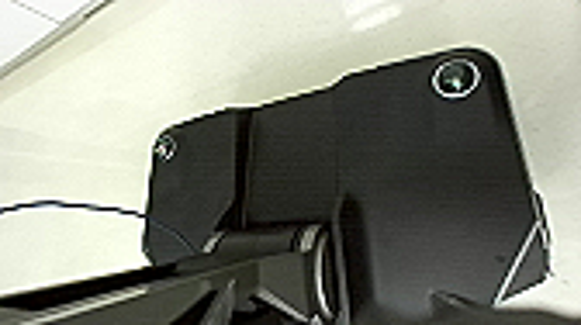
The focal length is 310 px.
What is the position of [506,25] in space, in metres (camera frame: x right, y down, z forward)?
(0.450, -0.284, 0.647)

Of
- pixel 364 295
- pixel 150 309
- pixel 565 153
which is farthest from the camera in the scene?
pixel 565 153

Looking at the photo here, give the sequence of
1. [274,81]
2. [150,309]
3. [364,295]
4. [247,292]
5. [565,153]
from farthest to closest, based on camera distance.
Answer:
[274,81]
[565,153]
[364,295]
[247,292]
[150,309]

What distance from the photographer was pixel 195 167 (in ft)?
1.999

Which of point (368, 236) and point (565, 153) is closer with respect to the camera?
point (368, 236)

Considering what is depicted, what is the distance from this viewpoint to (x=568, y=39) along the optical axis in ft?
1.950

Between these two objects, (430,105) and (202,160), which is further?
(202,160)

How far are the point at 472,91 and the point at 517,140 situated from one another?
0.267ft

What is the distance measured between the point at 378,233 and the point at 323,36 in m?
0.604

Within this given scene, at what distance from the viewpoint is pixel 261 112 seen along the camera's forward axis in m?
0.625

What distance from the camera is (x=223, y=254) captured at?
1.322ft

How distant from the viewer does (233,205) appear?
54.5 centimetres

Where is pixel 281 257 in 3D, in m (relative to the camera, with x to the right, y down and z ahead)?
(-0.009, 0.104, 0.339)

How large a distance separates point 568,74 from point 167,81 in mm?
1043

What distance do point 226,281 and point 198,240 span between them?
0.966 ft

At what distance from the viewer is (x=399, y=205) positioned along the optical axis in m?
0.418

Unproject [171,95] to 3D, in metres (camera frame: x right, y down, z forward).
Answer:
(-0.393, -0.223, 1.033)

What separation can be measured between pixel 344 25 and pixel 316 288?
683 millimetres

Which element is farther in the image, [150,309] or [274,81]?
[274,81]

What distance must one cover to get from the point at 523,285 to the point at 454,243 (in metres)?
0.082

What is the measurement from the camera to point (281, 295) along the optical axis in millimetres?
333

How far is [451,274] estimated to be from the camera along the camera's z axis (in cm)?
37.9

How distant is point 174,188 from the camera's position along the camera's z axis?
0.623 metres
